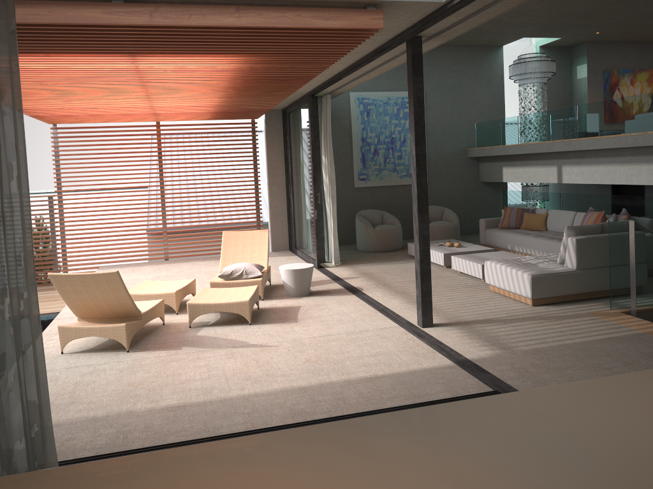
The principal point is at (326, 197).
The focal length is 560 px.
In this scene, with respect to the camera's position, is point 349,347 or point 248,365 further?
point 349,347

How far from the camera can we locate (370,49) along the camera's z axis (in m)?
6.19

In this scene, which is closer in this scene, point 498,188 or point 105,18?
point 105,18

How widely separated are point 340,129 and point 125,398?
27.9 feet

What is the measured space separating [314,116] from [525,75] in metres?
5.58

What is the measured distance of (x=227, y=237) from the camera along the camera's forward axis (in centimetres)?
838

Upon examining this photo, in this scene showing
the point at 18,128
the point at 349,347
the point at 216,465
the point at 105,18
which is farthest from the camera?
the point at 349,347

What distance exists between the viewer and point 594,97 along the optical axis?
1306 centimetres

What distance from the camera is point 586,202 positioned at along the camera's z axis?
1034 centimetres

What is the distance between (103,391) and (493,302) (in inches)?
171

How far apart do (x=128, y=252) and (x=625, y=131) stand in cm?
908

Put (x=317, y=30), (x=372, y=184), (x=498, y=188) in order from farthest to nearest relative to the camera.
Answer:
(x=498, y=188) → (x=372, y=184) → (x=317, y=30)

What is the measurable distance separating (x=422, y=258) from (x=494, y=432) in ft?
13.6

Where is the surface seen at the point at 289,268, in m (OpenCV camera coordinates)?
(-0.49, 0.94, 7.48)

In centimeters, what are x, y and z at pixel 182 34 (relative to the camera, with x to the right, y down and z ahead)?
(-112, -127, 439)

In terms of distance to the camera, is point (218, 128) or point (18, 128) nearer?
point (18, 128)

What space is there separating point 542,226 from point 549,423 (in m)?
8.84

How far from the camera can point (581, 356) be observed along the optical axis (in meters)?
4.72

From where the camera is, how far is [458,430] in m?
1.63

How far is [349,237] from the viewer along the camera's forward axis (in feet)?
40.1

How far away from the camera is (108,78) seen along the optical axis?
6140mm

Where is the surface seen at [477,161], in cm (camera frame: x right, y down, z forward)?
(346, -82, 1293)

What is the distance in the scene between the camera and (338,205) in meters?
12.1
